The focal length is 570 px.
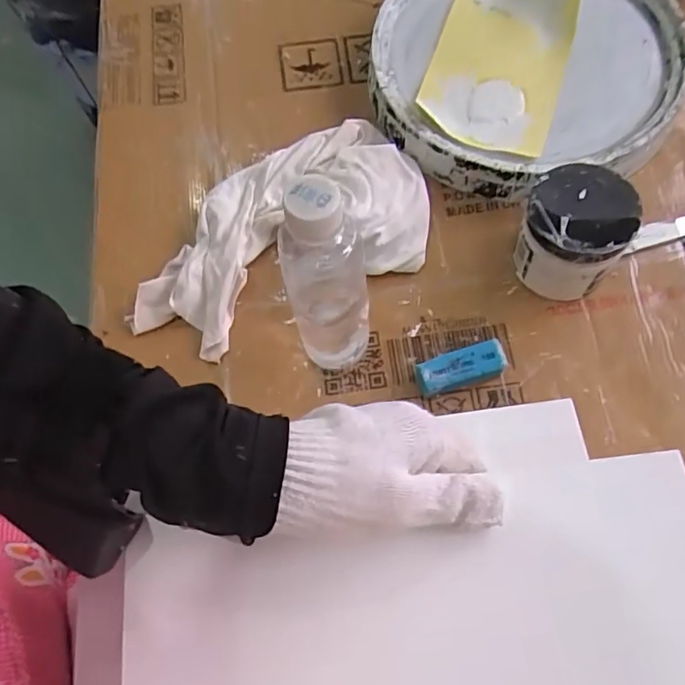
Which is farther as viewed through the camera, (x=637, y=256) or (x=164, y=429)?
(x=637, y=256)

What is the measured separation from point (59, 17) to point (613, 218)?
1144mm

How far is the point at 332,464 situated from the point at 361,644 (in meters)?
0.095

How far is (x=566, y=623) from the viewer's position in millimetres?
260

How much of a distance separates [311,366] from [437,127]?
0.234 metres

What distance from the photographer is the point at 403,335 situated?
0.476 meters

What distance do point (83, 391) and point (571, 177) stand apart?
0.369 meters

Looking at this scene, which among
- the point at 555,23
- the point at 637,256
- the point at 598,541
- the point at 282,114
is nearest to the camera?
the point at 598,541

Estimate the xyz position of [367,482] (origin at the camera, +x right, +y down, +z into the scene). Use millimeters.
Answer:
(11, 62, 250)

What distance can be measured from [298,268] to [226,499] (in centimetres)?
18.0

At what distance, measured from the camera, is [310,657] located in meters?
0.266

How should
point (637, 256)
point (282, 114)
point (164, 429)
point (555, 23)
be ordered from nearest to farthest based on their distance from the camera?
point (164, 429), point (637, 256), point (555, 23), point (282, 114)

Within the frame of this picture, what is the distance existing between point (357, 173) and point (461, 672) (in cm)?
37.9

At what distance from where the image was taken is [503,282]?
482mm

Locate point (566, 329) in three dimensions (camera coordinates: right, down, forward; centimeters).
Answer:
(18.5, -1.0, 46.2)

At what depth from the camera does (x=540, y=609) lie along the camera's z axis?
0.867 feet

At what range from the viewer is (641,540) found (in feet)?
0.876

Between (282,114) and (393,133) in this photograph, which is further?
(282,114)

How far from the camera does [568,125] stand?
49.7 cm

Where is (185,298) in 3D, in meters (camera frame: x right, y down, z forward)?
(-0.129, -0.035, 0.481)

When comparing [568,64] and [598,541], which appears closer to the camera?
[598,541]

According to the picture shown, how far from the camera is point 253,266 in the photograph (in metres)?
0.510

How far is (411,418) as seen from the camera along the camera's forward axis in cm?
27.5
